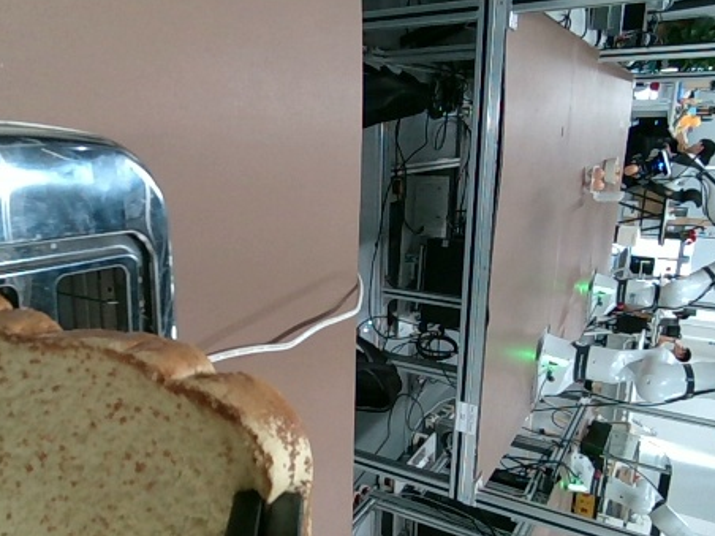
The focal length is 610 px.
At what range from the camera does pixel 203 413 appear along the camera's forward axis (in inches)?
5.94

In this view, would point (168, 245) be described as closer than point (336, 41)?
Yes

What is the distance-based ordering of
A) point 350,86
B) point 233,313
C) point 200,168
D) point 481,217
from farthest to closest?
point 481,217
point 350,86
point 233,313
point 200,168

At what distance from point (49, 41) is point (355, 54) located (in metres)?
0.427

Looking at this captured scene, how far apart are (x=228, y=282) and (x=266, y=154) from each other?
0.456ft

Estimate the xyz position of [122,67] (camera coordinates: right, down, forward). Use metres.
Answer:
(-0.180, -0.154, 0.463)

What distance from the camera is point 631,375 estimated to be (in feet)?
6.362

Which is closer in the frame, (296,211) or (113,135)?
(113,135)

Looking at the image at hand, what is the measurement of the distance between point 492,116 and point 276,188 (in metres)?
0.805

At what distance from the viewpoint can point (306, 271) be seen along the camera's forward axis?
0.725m

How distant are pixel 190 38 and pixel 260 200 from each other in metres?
0.172

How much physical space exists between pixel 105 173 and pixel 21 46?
0.216 meters

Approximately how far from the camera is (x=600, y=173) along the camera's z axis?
2.571m

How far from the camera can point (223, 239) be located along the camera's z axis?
1.934ft

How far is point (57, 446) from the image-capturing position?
172 mm

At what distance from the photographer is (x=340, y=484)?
0.862 metres

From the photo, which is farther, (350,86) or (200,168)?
(350,86)

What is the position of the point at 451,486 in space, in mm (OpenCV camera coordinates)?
(247, 579, 1615)

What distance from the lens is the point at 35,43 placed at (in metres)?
0.398

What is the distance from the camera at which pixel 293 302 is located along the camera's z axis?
708 millimetres

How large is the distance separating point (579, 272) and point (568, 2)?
1.331 metres

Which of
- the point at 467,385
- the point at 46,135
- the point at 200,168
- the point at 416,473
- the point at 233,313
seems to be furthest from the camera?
the point at 416,473

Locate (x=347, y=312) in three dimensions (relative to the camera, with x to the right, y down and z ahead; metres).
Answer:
(-0.015, 0.060, 0.824)
